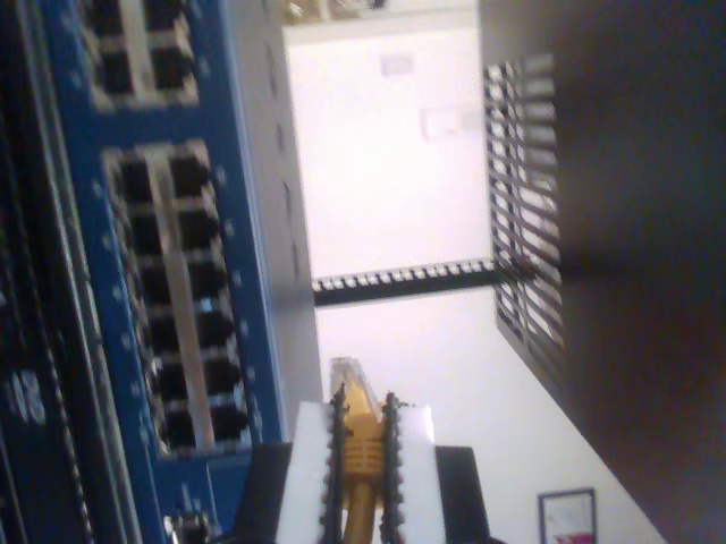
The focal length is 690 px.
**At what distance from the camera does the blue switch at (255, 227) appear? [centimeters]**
~18.9 cm

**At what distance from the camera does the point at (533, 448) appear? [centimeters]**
~303.5 cm

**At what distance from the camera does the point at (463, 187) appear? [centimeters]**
~228.6 cm

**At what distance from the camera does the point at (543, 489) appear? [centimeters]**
~309.7 cm

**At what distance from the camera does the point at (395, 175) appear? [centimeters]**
~226.2 cm

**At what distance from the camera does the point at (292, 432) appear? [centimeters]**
~21.5 cm

